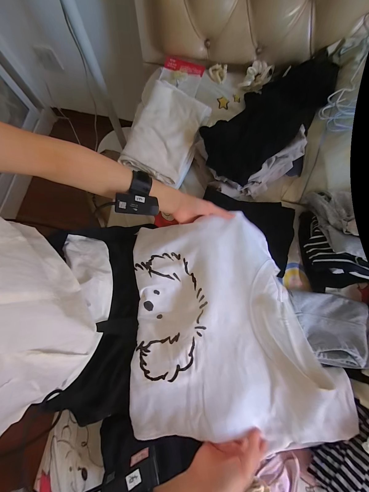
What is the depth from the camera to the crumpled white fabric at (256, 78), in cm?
59.9
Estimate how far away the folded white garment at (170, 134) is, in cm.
50.7
